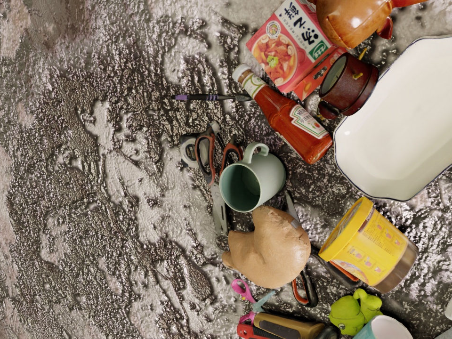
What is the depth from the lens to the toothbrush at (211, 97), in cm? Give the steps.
Opposite edges: (170, 97), (251, 97)
Actual size parallel to the image plane ≈ 15.1 cm
Size in pixels = 251 - 170 = 81 px
Focal length ≈ 430 px
Depth = focal length * actual size / size in pixels = 430 * 15.1 / 81 = 80.2 cm
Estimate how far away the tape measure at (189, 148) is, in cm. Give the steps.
Opposite edges: (194, 133), (194, 168)
Actual size parallel to the image plane ≈ 6.8 cm
Size in pixels = 168 - 133 = 35 px
Depth = focal length * actual size / size in pixels = 430 * 6.8 / 35 = 83.5 cm
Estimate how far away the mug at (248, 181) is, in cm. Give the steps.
Opposite edges: (226, 204), (276, 156)
Actual size parallel to the image plane ≈ 11.9 cm
Size in pixels = sqrt((276 - 226)^2 + (204 - 156)^2) = 69 px
Depth = focal length * actual size / size in pixels = 430 * 11.9 / 69 = 74.2 cm
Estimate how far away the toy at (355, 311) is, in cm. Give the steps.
Opposite edges: (335, 326), (376, 295)
Actual size parallel to the image plane ≈ 8.9 cm
Size in pixels = sqrt((376 - 335)^2 + (326 - 295)^2) = 51 px
Depth = focal length * actual size / size in pixels = 430 * 8.9 / 51 = 75.0 cm
